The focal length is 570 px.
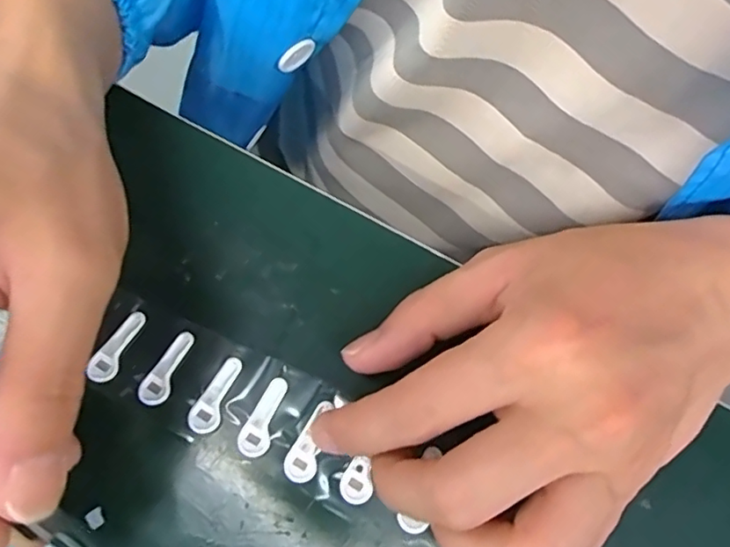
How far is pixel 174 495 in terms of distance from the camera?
0.648ft

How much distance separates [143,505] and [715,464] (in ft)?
0.656

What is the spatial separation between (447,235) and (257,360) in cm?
14.0

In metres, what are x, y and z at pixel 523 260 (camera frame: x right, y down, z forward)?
(0.053, -0.004, 0.191)

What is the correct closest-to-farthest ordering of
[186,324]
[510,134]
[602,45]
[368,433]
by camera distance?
[368,433]
[602,45]
[186,324]
[510,134]

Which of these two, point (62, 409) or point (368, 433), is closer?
point (62, 409)

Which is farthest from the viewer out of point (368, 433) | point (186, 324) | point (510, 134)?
point (510, 134)

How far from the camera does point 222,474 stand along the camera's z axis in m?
0.199

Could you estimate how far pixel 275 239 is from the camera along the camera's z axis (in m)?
0.230

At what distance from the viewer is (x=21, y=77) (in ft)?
0.548

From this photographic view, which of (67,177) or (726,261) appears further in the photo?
(726,261)

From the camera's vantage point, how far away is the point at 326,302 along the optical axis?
220 mm

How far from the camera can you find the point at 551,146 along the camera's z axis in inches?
9.24

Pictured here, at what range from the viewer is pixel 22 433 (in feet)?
0.451

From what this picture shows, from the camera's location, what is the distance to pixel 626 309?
16.6 centimetres

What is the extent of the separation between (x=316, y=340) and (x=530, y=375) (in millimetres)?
87

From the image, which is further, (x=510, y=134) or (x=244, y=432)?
(x=510, y=134)

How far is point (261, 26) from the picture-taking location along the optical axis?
9.79 inches

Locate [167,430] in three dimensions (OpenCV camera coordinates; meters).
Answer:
(-0.070, 0.056, 0.204)

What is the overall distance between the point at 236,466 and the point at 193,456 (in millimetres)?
16

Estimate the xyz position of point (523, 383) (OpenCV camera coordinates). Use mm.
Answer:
(43, 30, 154)

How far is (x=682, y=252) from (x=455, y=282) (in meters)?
0.073

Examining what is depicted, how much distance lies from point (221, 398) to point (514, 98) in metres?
0.161
